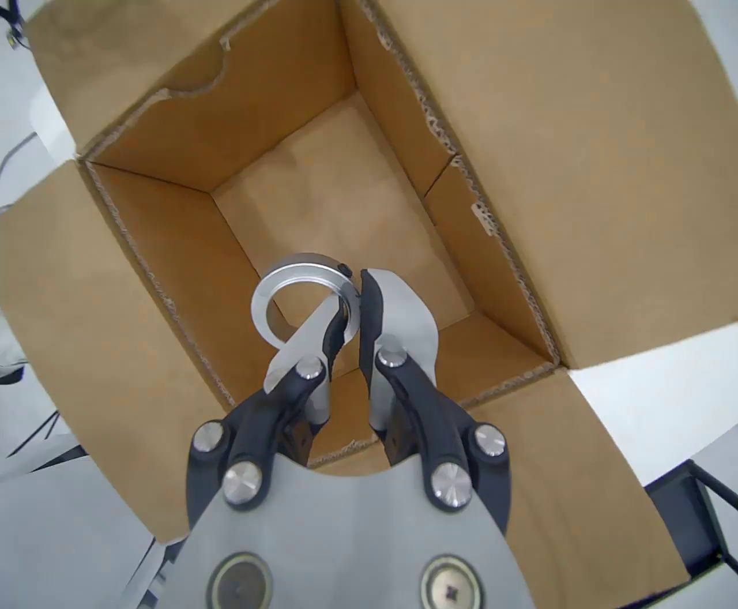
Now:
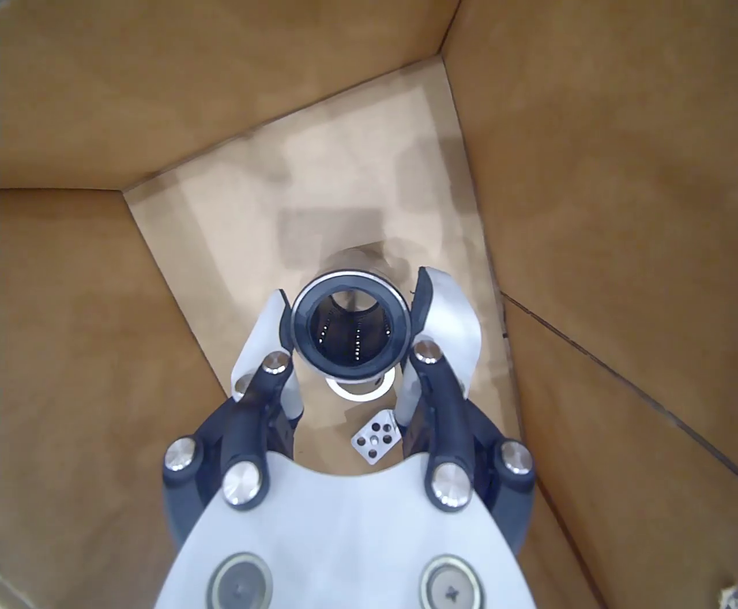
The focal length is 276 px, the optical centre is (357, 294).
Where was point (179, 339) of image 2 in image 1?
[250, 267]
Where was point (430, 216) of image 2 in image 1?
[373, 165]
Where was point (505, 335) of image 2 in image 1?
[437, 224]
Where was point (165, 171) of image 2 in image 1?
[233, 176]
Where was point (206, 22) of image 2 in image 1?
[259, 94]
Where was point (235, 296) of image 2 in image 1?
[278, 237]
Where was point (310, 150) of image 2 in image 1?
[305, 148]
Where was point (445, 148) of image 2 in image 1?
[372, 130]
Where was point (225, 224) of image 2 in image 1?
[268, 197]
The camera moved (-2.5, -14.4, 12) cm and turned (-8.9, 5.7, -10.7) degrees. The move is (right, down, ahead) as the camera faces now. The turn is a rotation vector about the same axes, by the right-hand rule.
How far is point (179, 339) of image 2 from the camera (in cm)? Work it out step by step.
Same point in image 1: (250, 267)
Lens distortion: small
Without the rotation = (250, 267) rotated by (8.9, -5.7, 10.7) degrees = (225, 197)
Shift in y = 197 - 339 = -142 px
Pixels from centre = 197 - 294 = -97 px
Depth = (focal length * move down - pixels from centre * move ahead) / shift = (276 * (-14.4) - (-97) * 12) / (-142) = (-3974.4 - (-1164)) / (-142) = -2810.4 / (-142) = 19.8 cm
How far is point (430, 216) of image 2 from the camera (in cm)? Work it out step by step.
Same point in image 1: (373, 165)
Lens distortion: small
Without the rotation = (373, 165) rotated by (8.9, -5.7, 10.7) degrees = (376, 113)
Shift in y = 113 - 216 = -103 px
Pixels from centre = 113 - 294 = -181 px
Depth = (focal length * move down - pixels from centre * move ahead) / shift = (276 * (-14.4) - (-181) * 12) / (-103) = (-3974.4 - (-2172)) / (-103) = -1802.4 / (-103) = 17.5 cm
